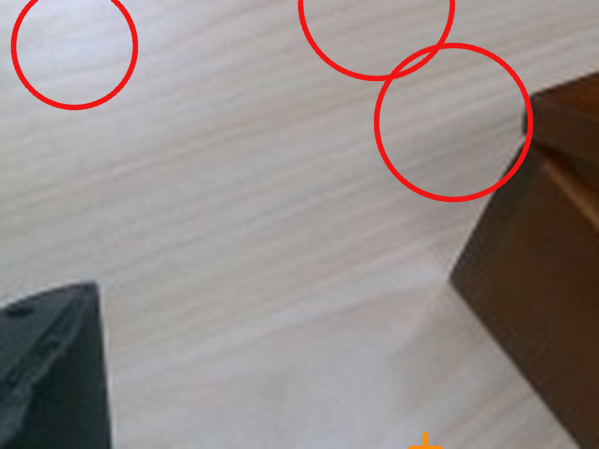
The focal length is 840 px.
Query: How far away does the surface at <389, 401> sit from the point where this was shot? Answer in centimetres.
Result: 19.3
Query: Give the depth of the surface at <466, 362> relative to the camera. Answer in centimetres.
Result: 20.3
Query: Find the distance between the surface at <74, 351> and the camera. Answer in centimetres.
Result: 8.2
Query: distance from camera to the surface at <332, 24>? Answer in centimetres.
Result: 27.5
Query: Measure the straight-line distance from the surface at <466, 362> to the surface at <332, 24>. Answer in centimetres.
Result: 12.6
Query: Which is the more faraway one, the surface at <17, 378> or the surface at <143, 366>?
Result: surface at <143, 366>
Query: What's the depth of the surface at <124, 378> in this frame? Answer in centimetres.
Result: 18.5
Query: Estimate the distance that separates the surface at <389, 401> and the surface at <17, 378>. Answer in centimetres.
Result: 13.0
